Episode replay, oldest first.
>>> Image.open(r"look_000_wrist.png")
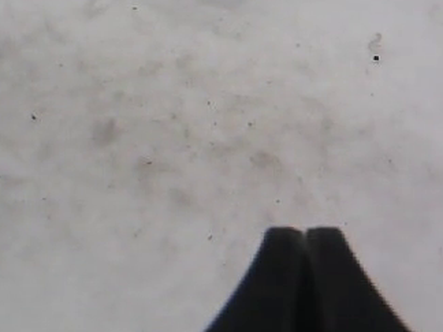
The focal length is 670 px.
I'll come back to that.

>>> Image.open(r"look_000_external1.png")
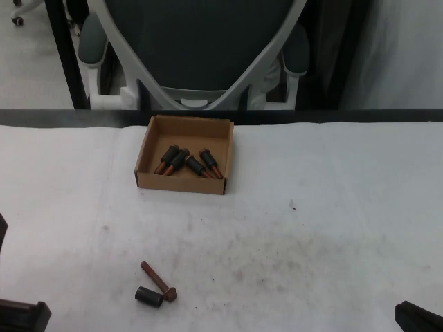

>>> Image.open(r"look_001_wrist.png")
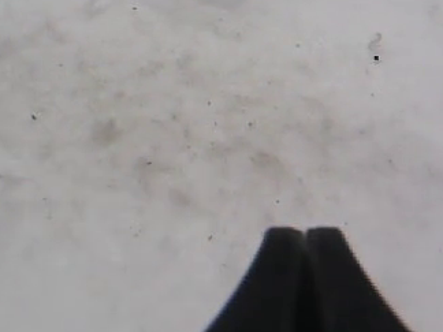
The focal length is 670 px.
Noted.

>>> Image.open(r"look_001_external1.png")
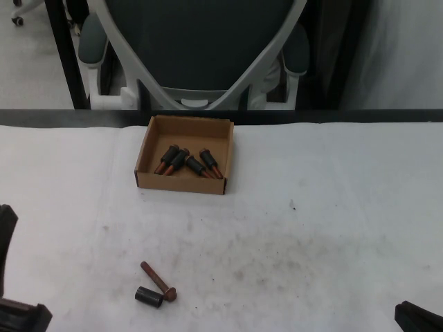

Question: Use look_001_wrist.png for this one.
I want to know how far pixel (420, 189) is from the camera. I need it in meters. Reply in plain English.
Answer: I'd say 0.308 meters.

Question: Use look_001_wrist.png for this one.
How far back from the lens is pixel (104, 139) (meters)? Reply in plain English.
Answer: Estimated at 0.336 meters.

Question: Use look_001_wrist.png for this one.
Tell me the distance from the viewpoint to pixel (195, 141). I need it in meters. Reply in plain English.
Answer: Approximately 0.333 meters.

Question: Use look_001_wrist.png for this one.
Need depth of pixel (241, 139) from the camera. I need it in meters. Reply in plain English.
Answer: About 0.334 meters from the camera.

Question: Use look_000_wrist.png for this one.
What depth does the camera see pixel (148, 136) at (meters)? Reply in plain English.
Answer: About 0.337 meters from the camera.

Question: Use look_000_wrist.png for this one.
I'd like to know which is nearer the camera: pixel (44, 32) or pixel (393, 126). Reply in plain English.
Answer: That's pixel (393, 126).

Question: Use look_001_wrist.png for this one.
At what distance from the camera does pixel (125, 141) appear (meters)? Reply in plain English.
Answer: It's roughly 0.335 meters from the lens.

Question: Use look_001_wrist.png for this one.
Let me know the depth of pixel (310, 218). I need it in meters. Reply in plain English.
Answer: Its depth is about 0.298 meters.

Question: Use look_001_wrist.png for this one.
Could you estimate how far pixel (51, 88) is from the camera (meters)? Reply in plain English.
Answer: I'd estimate 0.364 meters.

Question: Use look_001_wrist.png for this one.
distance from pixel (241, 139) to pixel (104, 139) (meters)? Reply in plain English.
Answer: I get 0.066 meters.

